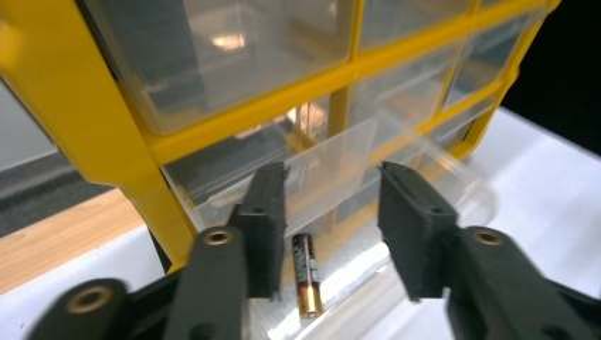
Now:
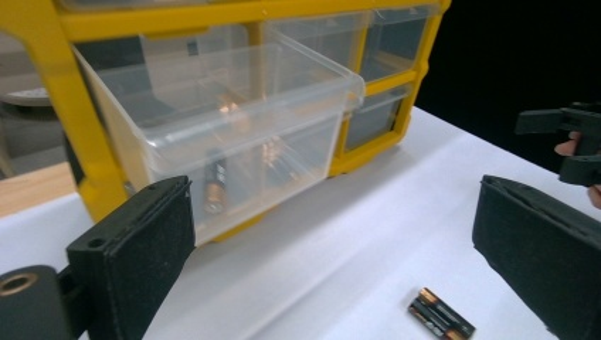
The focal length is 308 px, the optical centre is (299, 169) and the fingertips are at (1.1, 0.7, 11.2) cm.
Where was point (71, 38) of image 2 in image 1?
[162, 162]
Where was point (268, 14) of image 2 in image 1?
[359, 76]
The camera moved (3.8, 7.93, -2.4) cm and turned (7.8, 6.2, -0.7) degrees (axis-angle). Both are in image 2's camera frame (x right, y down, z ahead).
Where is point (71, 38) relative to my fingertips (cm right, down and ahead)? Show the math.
Same point in image 1: (162, 162)
Lens distortion: small
Without the rotation = (162, 162) rotated by (-7.8, -6.2, 0.7) degrees = (119, 203)
Shift in y = 203 - 38 = 165 px
Pixels from centre = 203 - 169 = 34 px
Depth = (focal length * move down - pixels from centre * move ahead) / shift = (308 * 7.93 - 34 * (-2.4)) / 165 = (2442.44 - (-81.6)) / 165 = 2524.04 / 165 = 15.3 cm
Right of the camera ≈ -11.5 cm
Down from the camera ≈ -6.6 cm
From the fingertips = (right, down, depth) - fingertips = (-11.5, -6.6, 15.3) - (1.1, 0.7, 11.2) = (-12.6, -7.3, 4.1) cm
Between the fingers? no
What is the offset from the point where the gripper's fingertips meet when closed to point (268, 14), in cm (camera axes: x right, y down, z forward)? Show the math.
Same point in image 1: (359, 76)
Lens distortion: small
Without the rotation = (359, 76) rotated by (-7.8, -6.2, 0.7) degrees = (324, 122)
Shift in y = 122 - 14 = 108 px
Pixels from centre = 122 - 169 = -47 px
Depth = (focal length * move down - pixels from centre * move ahead) / shift = (308 * 7.93 - (-47) * (-2.4)) / 108 = (2442.44 - 112.8) / 108 = 2329.64 / 108 = 21.6 cm
Right of the camera = (x - centre x) * depth / focal length = (268 - 299) * 21.6 / 308 = -2.2 cm
Down from the camera = (y - centre y) * depth / focal length = (14 - 169) * 21.6 / 308 = -10.9 cm
From the fingertips = (right, down, depth) - fingertips = (-2.2, -10.9, 21.6) - (1.1, 0.7, 11.2) = (-3.3, -11.6, 10.4) cm
Between the fingers? no
